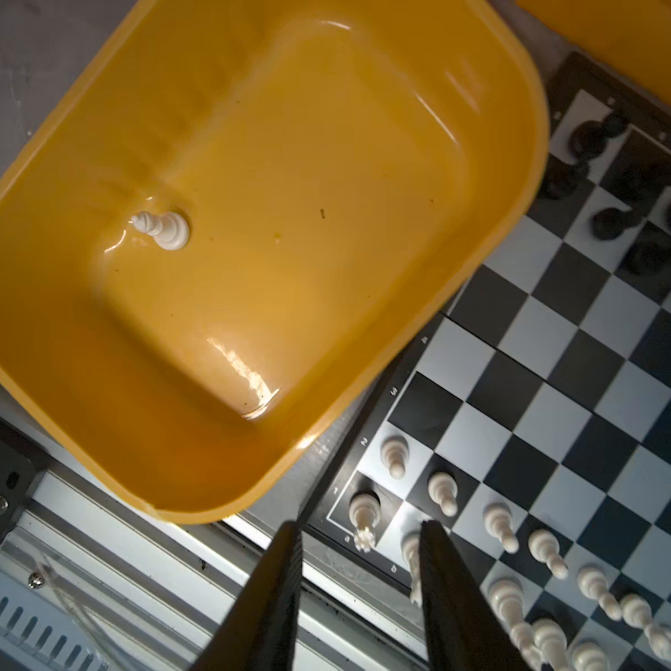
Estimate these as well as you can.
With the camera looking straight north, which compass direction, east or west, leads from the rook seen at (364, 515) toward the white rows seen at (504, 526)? east
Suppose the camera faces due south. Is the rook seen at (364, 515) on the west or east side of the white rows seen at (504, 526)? east
